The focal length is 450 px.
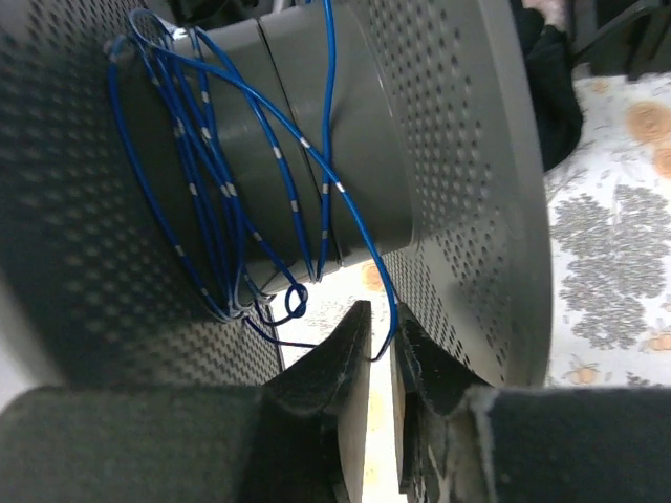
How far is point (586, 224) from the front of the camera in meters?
0.33

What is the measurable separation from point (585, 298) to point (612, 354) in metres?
0.04

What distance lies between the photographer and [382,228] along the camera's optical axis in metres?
0.12

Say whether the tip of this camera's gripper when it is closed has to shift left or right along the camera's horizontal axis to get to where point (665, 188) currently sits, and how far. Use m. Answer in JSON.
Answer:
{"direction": "right", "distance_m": 0.238}

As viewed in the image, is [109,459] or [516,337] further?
[516,337]

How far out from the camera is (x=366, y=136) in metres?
0.11

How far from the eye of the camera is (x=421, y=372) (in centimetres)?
8.7

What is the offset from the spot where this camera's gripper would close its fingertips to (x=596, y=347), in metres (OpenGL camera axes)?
(0.169, -0.048, -0.152)

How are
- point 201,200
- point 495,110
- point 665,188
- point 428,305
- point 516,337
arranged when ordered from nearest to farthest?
point 495,110 → point 516,337 → point 201,200 → point 428,305 → point 665,188

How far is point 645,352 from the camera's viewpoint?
0.29 metres

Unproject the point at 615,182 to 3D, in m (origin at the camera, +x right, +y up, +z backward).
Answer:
(0.221, 0.054, -0.335)

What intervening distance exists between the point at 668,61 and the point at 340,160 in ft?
1.23

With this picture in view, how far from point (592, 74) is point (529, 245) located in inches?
15.46

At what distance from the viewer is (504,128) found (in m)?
0.06

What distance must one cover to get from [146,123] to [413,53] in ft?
0.20

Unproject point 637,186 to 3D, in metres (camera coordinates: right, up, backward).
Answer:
(0.236, 0.051, -0.329)

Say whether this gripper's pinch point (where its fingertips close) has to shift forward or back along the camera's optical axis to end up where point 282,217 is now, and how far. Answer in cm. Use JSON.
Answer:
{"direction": "back", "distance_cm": 3.6}

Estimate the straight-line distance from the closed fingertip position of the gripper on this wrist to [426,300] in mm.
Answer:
16

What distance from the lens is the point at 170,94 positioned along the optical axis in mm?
105

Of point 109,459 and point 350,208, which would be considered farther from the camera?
point 350,208

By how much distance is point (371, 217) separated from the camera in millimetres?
121

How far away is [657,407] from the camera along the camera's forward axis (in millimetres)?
30

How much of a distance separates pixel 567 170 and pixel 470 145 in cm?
32.7

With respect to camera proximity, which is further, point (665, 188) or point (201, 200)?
point (665, 188)

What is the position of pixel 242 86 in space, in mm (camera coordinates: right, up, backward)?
(-21, 38, -107)

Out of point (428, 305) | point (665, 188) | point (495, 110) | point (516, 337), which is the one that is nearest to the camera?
point (495, 110)

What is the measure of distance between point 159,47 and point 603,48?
1.176ft
